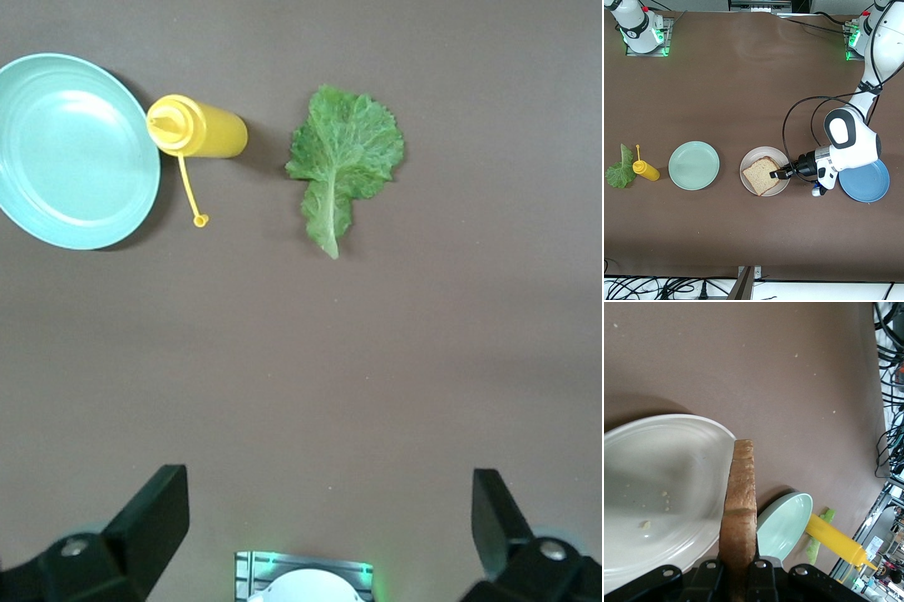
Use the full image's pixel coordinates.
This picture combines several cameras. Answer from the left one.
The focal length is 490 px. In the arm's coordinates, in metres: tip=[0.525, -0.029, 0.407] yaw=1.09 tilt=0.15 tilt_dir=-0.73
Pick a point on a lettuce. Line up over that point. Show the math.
Lettuce: pixel (341, 158)
Going straight down, the gripper lands at: (366, 260)
Gap right in the image: about -0.024 m
Gap up in the image: about 0.114 m
Image right, in the arm's axes = (cos(yaw), sin(yaw)) = (cos(1.09), sin(1.09)) = (0.462, 0.887)
Image up, in the arm's axes = (-sin(yaw), cos(yaw)) = (-0.887, 0.462)
Move = gap right * image right + gap up * image up = -0.024 * (0.462, 0.887) + 0.114 * (-0.887, 0.462) = (-0.112, 0.031) m
Target = tip + move = (0.525, -0.029) + (-0.112, 0.031) = (0.413, 0.002) m
Length of the move = sqrt((-0.112)^2 + 0.031^2) = 0.116 m
Lined up before moving (within 0.02 m)? 0.116 >= 0.02, so no
